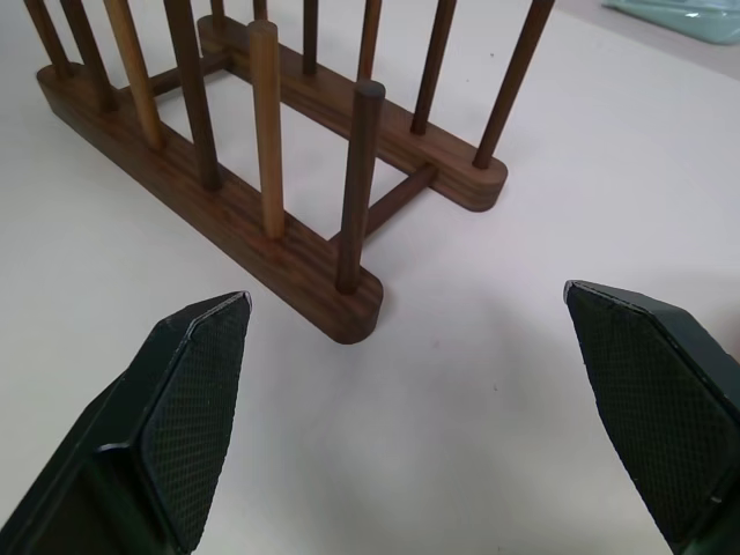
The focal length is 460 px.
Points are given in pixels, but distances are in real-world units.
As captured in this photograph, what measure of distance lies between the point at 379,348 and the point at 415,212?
0.08m

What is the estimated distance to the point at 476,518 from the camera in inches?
5.24

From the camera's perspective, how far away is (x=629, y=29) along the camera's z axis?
1.209ft

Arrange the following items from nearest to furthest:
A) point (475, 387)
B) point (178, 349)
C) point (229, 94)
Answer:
point (178, 349) → point (475, 387) → point (229, 94)

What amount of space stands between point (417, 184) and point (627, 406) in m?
0.15

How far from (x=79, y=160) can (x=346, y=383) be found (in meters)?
0.17

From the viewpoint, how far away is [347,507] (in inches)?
5.21

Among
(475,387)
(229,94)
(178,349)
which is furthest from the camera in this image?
(229,94)

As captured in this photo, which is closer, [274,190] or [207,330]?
[207,330]

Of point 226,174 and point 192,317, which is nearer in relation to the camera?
point 192,317

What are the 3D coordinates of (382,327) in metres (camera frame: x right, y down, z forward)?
(0.007, 0.019, 0.174)

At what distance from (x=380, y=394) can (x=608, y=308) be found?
0.289ft

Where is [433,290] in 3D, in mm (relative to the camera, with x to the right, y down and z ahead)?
(28, 6, 186)

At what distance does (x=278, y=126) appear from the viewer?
0.14 metres

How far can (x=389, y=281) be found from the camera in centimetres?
18.8

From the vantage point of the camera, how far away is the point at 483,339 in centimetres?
17.2

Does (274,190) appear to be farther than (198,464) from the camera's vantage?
Yes

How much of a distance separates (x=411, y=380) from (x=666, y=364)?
9.8 cm

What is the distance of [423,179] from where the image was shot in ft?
0.71

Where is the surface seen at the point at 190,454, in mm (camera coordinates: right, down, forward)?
(-27, 27, 70)

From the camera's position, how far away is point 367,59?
0.23 m

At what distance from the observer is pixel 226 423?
0.09 m
